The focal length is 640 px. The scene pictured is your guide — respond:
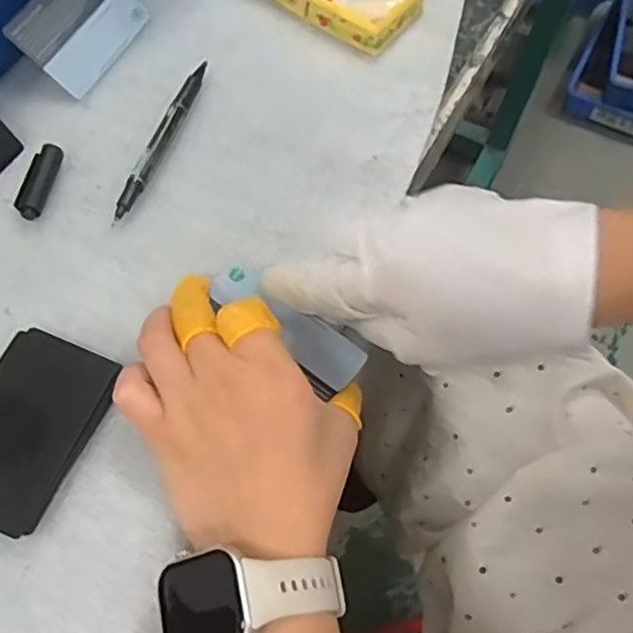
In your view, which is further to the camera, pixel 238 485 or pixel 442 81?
pixel 442 81

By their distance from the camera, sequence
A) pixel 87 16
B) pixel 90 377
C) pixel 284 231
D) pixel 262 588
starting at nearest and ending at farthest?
pixel 262 588 → pixel 90 377 → pixel 284 231 → pixel 87 16

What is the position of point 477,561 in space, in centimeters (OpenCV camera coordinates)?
(10.7, 16.4, 42.7)

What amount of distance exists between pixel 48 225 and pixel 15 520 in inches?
6.22

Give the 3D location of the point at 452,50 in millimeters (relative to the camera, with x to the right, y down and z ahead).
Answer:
(83, -164, 418)

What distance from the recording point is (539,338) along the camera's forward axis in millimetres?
281

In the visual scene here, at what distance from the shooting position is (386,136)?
0.376 metres

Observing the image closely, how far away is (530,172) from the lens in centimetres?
155.2

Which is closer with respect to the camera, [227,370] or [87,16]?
[227,370]

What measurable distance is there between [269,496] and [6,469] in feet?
0.385

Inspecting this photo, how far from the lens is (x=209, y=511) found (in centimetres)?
25.6

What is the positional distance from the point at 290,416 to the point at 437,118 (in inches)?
8.75

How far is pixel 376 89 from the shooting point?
1.298 feet

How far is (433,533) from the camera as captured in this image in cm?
48.7

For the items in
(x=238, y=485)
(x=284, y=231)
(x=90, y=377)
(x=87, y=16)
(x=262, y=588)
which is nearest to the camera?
(x=262, y=588)

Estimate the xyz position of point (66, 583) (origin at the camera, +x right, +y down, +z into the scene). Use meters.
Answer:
(-0.105, 0.113, 0.256)

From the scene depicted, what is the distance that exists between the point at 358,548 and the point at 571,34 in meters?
1.232

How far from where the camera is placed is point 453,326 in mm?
278

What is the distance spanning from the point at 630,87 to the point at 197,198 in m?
1.316

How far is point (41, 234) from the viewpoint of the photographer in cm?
33.4

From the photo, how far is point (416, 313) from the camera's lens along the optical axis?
0.280m

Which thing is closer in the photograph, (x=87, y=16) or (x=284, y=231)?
(x=284, y=231)

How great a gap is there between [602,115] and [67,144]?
1.307 m
